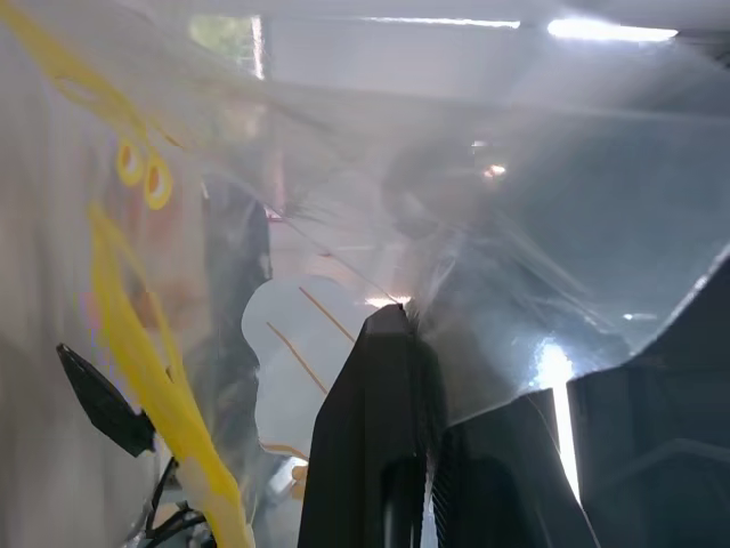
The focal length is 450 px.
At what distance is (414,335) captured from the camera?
7.7cm

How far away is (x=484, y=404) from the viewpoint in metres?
0.06

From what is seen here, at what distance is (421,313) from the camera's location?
0.262ft

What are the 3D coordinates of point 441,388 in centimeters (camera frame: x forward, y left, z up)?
(6.9, -1.2, -1.7)

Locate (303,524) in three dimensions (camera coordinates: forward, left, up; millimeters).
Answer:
(55, 8, -31)

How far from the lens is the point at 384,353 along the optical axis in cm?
7.2

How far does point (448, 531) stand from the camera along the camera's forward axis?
0.201ft

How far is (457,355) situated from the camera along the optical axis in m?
0.07

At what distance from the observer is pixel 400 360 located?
0.235ft

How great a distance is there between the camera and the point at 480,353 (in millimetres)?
68

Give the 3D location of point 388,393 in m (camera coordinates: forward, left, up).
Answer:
(0.068, -0.004, -0.017)

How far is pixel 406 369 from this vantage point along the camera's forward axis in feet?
0.23
